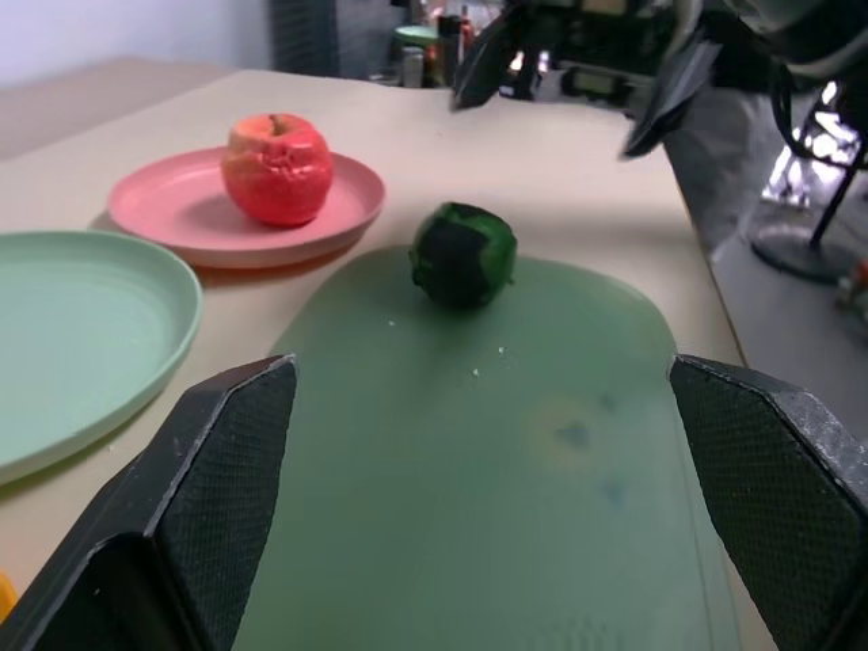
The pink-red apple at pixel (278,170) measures 0.070 metres across.
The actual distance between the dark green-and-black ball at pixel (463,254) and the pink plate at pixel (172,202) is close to 0.235 metres.
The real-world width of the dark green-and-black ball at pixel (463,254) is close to 0.056 metres.
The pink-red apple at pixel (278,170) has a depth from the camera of 0.345 metres.
